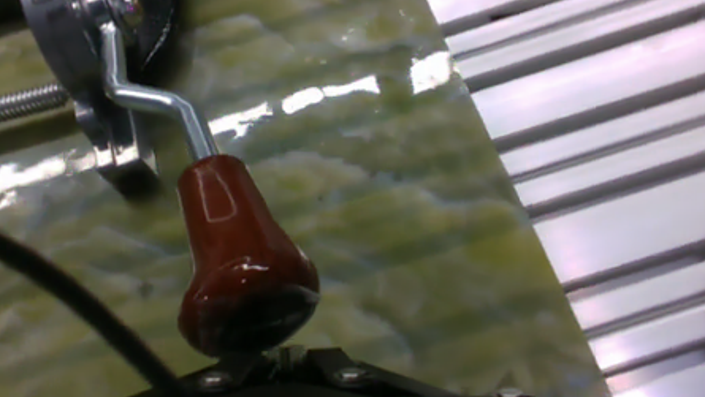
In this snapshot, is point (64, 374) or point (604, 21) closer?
point (64, 374)

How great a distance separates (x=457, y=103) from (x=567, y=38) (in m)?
0.073

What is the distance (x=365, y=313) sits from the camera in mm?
335

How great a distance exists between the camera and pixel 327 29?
41.2cm

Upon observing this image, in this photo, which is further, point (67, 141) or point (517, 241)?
point (67, 141)

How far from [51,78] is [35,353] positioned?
16.7cm

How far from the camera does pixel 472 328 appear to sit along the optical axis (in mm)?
328

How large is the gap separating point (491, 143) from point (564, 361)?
11.1cm

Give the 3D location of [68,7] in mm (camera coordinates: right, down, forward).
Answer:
(-135, -91, 330)

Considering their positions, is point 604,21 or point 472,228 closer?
point 472,228

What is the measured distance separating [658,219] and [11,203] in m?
0.327

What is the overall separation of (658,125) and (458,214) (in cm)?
11.0

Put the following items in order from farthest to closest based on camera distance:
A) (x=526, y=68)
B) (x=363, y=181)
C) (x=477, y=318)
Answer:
(x=526, y=68) > (x=363, y=181) > (x=477, y=318)

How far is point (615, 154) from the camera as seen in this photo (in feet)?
1.189

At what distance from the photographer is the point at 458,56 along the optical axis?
396 millimetres

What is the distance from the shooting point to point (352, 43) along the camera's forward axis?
405 millimetres

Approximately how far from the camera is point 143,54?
39.4cm

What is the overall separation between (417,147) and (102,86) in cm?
16.2

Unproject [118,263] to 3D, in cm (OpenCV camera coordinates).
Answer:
(-11.8, 3.3, 35.6)

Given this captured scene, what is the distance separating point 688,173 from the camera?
1.165ft

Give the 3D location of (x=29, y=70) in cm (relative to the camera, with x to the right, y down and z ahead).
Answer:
(-19.6, -7.8, 41.8)

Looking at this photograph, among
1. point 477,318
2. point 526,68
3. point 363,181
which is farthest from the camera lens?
point 526,68

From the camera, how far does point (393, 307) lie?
0.335 meters
